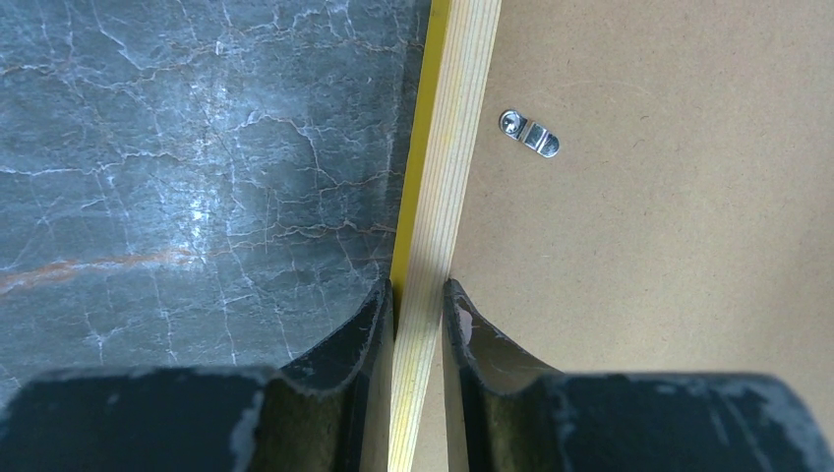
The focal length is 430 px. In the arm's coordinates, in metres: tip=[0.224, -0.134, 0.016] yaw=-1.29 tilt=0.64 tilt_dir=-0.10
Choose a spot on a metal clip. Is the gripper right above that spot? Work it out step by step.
Metal clip: at (519, 128)
Where the gripper would land: (413, 282)
Offset right in the picture ≈ 0.037 m
Offset up in the picture ≈ 0.054 m
Picture right, in the arm's axes = (cos(yaw), sin(yaw)) = (cos(-1.29), sin(-1.29)) = (0.277, -0.961)
Picture up, in the arm's axes = (-sin(yaw), cos(yaw)) = (0.961, 0.277)
Move = offset right × picture right + offset up × picture up = 0.037 × (0.277, -0.961) + 0.054 × (0.961, 0.277) = (0.062, -0.021) m
New position = tip + move = (0.224, -0.134) + (0.062, -0.021) = (0.286, -0.155) m
Length of the move = √(0.062² + (-0.021)²) = 0.065 m
Lined up (within 0.02 m)? 0.065 ≥ 0.02, so no
